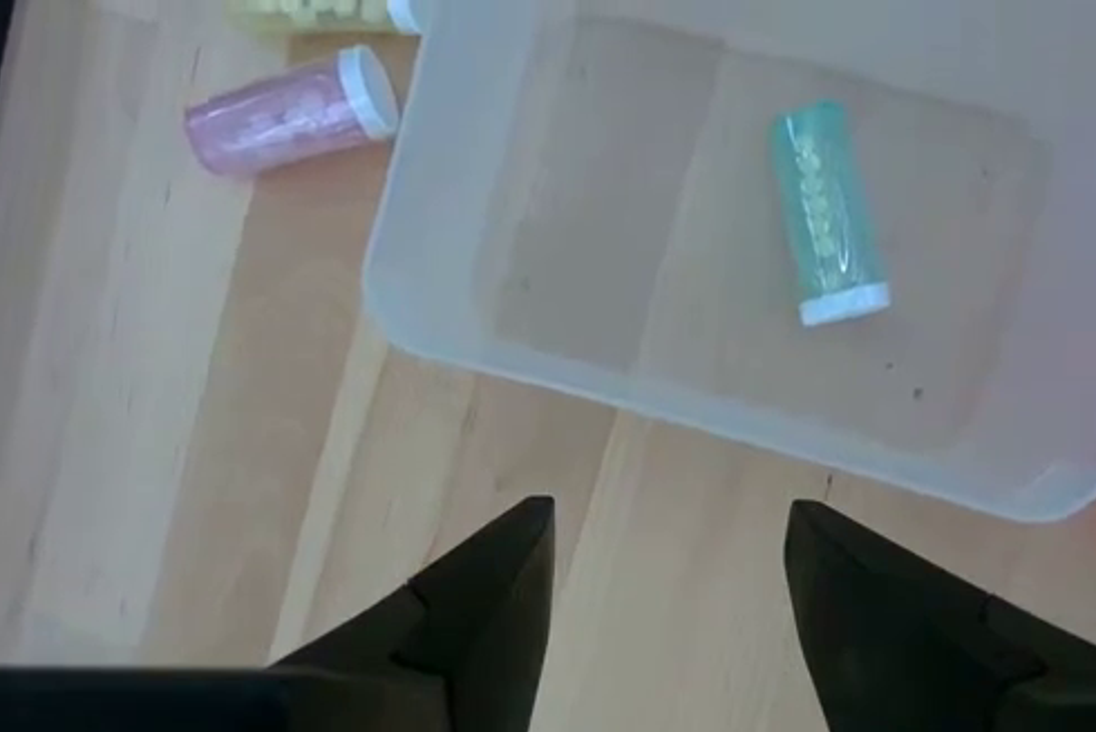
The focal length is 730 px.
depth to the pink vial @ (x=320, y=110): 22.6cm.
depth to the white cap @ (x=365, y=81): 22.3cm.
